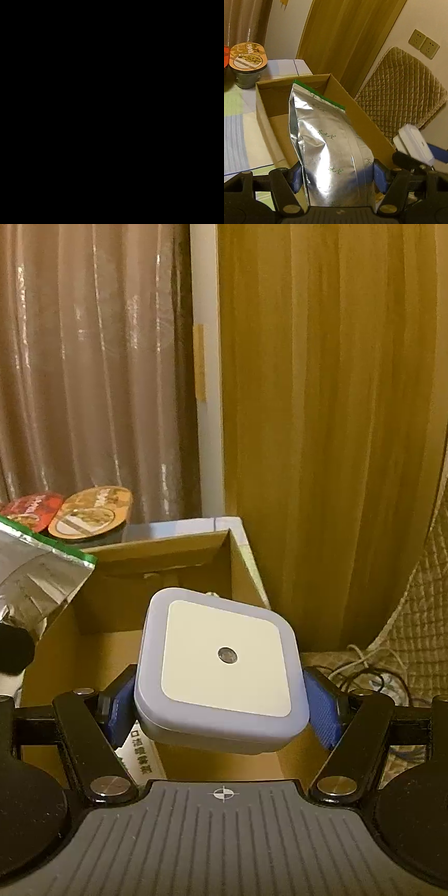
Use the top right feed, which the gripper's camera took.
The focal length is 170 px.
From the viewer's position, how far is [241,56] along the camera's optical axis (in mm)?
459

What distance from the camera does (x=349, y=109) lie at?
0.418 meters

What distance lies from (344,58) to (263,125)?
0.638 meters

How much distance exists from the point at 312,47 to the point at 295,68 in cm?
13.7

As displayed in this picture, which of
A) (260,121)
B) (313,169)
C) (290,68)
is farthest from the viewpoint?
(290,68)

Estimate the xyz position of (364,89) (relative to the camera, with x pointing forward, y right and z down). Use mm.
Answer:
(979, 169, -135)

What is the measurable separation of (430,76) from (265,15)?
1322 mm

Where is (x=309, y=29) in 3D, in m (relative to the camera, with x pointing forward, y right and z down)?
(0.635, -0.115, -0.350)

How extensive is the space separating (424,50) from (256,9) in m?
1.271

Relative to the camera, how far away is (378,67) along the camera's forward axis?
88.5cm

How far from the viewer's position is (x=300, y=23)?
25.64 inches

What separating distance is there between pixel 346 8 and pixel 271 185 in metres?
0.744

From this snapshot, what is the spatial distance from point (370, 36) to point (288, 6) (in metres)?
0.485

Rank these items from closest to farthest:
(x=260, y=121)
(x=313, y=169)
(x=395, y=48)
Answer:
(x=313, y=169), (x=260, y=121), (x=395, y=48)

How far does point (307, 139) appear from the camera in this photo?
0.391ft

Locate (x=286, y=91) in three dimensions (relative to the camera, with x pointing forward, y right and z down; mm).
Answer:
(411, -126, -54)

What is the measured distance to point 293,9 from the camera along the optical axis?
708 mm

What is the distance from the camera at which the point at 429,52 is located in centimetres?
68.0

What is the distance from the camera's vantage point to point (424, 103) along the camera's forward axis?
2.238ft

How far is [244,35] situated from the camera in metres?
1.173

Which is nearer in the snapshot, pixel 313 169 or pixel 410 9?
pixel 313 169

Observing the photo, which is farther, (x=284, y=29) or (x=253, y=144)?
(x=284, y=29)

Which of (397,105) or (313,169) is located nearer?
(313,169)
